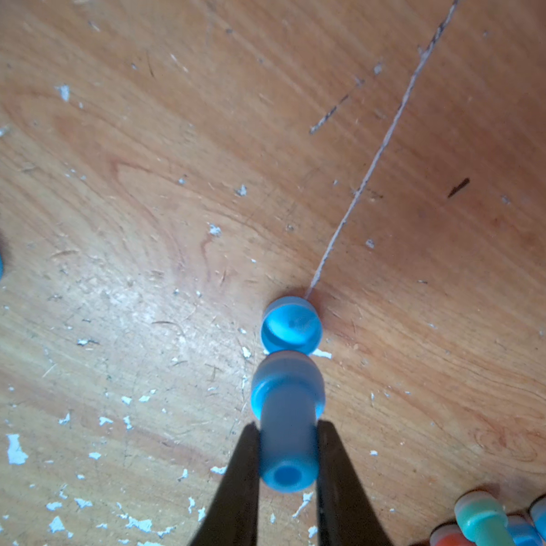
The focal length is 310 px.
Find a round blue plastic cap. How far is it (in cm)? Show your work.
Position in the image: (290, 326)
Edges: (262, 324), (322, 326)
Span in the image = √((322 - 262)² + (326 - 324)²) = 60 px
Physical span ≈ 2.5 cm
Distance = focal length × physical span / span in the image = 310 × 2.5 / 60 = 12.9 cm
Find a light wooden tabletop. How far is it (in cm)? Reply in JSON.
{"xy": [524, 237], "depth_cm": 12.9}
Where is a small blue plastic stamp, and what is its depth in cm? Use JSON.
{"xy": [288, 392], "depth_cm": 9.8}
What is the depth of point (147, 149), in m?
0.11
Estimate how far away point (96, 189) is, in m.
0.11
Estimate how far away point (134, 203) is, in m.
0.12
